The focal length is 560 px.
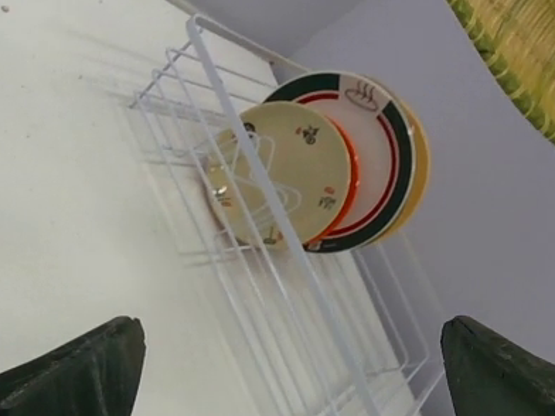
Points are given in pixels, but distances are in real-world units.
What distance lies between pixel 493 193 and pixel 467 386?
2.472ft

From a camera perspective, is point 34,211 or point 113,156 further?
point 113,156

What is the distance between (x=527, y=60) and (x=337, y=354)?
43.4 centimetres

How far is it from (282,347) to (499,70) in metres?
0.356

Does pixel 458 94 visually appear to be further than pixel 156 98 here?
Yes

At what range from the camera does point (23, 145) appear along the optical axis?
422 millimetres

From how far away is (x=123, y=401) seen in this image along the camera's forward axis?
133mm

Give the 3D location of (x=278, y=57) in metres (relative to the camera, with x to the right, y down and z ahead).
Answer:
(0.003, -0.263, 1.007)

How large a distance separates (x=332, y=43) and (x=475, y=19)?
708mm

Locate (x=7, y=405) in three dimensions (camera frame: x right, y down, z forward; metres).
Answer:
(-0.042, 0.031, 0.085)

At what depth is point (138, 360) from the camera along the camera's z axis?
0.145m

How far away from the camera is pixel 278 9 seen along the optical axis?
0.905m

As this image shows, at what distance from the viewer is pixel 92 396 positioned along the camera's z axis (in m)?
0.115

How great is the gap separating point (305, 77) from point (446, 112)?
1.118 feet

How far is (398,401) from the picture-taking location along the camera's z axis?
73.4 cm

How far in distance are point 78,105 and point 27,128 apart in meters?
0.072

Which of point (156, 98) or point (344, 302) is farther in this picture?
point (344, 302)

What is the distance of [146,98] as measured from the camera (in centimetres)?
59.1

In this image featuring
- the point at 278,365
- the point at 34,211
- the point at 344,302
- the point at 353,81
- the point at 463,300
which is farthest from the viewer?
the point at 463,300

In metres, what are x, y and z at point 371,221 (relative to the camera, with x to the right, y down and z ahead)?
(0.101, 0.015, 0.592)

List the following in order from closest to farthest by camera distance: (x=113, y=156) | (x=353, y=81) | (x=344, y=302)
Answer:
(x=113, y=156) → (x=353, y=81) → (x=344, y=302)

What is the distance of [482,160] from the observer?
830 mm

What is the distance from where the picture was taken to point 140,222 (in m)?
0.484
